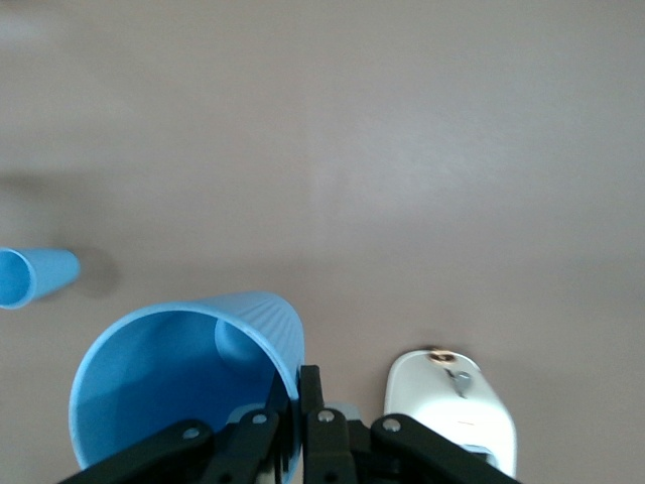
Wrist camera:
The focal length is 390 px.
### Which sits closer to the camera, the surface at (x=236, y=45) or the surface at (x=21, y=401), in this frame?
the surface at (x=236, y=45)

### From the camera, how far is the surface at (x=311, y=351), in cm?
I'd say 61.6 centimeters.

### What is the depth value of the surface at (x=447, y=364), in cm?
It's 53.8 centimeters away.

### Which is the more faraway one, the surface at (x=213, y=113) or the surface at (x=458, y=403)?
It's the surface at (x=213, y=113).

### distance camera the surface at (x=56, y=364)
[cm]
65.7 centimeters or so.

